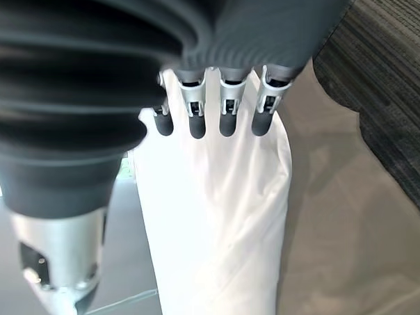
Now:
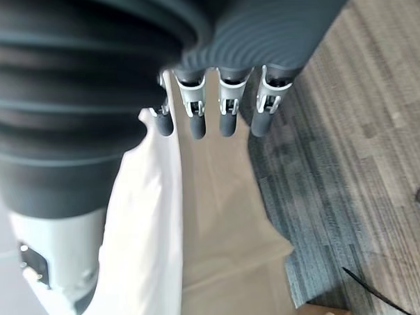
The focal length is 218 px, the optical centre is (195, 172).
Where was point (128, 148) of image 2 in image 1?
on the gripper
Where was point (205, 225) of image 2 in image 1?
[349, 235]
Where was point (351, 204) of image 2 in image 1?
out of view
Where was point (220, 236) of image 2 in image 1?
[373, 247]
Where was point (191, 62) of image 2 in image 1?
on the gripper
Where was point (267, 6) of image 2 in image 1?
on the gripper
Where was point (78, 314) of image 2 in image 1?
on the gripper
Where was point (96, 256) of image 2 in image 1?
on the gripper
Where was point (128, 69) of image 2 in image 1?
on the gripper
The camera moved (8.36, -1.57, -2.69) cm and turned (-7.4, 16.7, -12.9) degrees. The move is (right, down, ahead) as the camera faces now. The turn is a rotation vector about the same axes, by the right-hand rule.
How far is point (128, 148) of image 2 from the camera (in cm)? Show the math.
Same point in image 1: it moves with the camera, so can't triangulate
Depth ≈ 7.0 cm
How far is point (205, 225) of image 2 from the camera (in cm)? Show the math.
Same point in image 1: (349, 235)
Lens distortion: small
Corrected for the turn = (349, 235) rotated by (7.4, -16.7, 12.9) degrees = (254, 220)
Disparity in x = 254 - 205 = 49 px
Pixels from centre = 254 - 195 = 59 px
Depth = (focal length · move right - pixels from centre · move ahead) / disparity = (218 · 8.36 - 59 · (-2.69)) / 49 = (1822.48 - (-158.71)) / 49 = 1981.19 / 49 = 40.4 cm
